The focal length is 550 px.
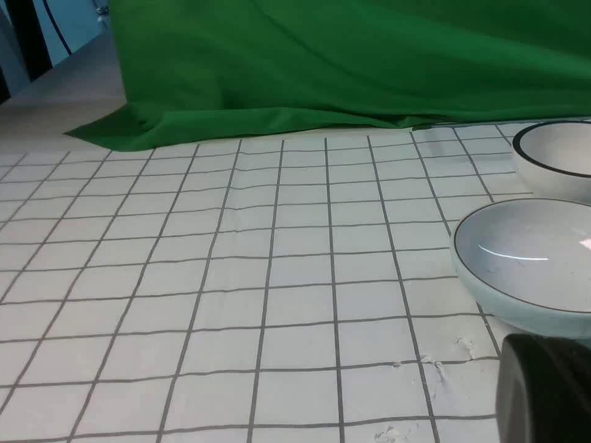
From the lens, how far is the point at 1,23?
1043 millimetres

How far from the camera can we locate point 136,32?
2.002ft

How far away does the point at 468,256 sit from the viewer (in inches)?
14.51

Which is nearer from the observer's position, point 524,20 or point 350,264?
point 350,264

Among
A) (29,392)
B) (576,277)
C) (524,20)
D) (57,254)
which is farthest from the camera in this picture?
(524,20)

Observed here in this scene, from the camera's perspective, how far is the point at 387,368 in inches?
12.54

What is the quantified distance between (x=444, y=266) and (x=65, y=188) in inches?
14.68

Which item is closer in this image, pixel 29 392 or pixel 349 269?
pixel 29 392

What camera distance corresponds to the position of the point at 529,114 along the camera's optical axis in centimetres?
61.7

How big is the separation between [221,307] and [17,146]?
411mm

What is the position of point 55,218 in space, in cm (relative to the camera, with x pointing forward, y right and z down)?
(50.9, -21.1, -0.3)

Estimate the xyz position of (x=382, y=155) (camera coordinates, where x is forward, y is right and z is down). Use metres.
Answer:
(0.569, 0.090, -0.068)

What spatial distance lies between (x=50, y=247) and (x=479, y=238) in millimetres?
336

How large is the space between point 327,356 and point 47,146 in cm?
46.9

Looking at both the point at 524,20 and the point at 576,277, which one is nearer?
the point at 576,277

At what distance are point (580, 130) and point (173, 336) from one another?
0.376 meters

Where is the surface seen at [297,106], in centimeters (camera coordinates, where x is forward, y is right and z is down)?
(63.9, 0.2, -13.1)

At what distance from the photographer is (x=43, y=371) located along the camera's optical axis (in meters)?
0.343

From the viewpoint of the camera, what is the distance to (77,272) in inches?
17.04

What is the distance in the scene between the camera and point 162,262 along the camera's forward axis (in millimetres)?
433

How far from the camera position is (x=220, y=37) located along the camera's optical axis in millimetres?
607

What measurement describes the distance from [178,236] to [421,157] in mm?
255

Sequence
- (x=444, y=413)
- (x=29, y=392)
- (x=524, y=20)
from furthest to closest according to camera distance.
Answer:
(x=524, y=20) > (x=29, y=392) > (x=444, y=413)
